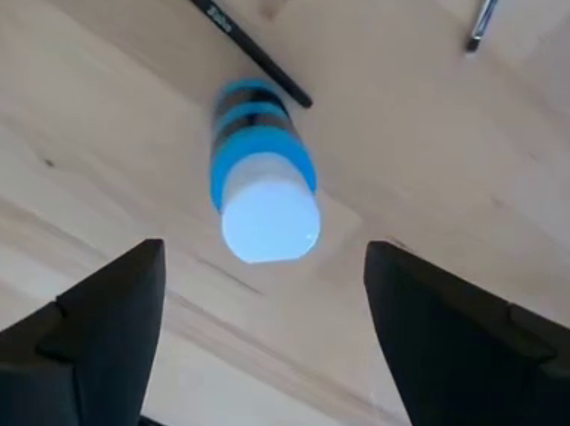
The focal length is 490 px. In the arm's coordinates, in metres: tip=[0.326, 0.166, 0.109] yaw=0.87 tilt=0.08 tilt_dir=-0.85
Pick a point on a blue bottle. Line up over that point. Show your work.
Blue bottle: at (261, 183)
Where the gripper would land: (266, 213)
Gap right in the image ≈ -0.001 m
Gap up in the image ≈ 0.008 m
Image right, in the arm's axes = (cos(yaw), sin(yaw)) = (cos(0.87), sin(0.87)) = (0.645, 0.764)
Image up, in the arm's axes = (-sin(yaw), cos(yaw)) = (-0.764, 0.645)
Move = gap right · image right + gap up · image up = -0.001 · (0.645, 0.764) + 0.008 · (-0.764, 0.645) = (-0.007, 0.004) m
New position = tip + move = (0.326, 0.166) + (-0.007, 0.004) = (0.319, 0.170) m
Length of the move = √((-0.007)² + 0.004²) = 0.008 m
Lined up before moving (within 0.02 m)? 0.008 < 0.02, so yes
